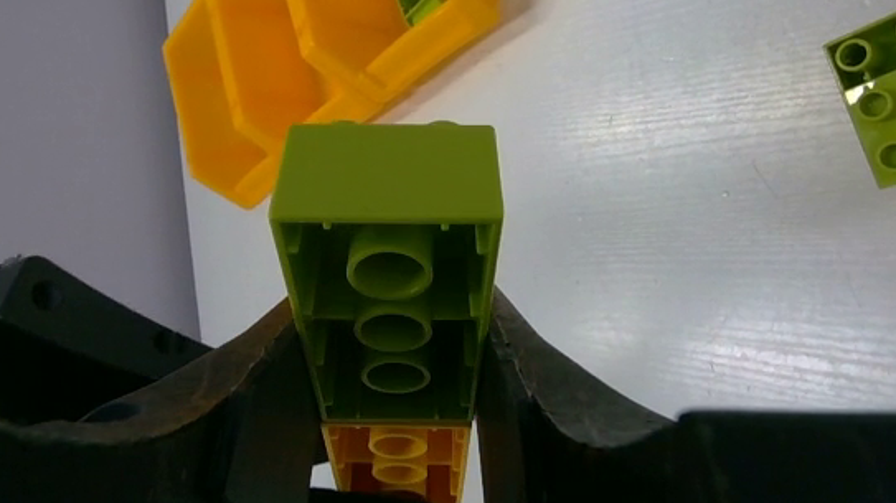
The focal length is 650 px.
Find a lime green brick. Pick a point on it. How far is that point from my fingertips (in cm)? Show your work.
Where the fingertips would meet: at (400, 295), depth ≈ 14.9 cm
Lime green brick: at (386, 213), depth ≈ 9.3 cm
Forward = object depth - fingertip depth = 9.3 - 14.9 = -5.6 cm
Right of the fingertips ≈ 0.0 cm
Down from the fingertips ≈ -1.9 cm
Straight-line distance = sqrt(forward^2 + right^2 + down^2) = sqrt((-5.6)^2 + 0.0^2 + (-1.9)^2) = 5.9 cm
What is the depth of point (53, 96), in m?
0.789
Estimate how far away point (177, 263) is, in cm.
87.0
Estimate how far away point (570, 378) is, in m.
0.089
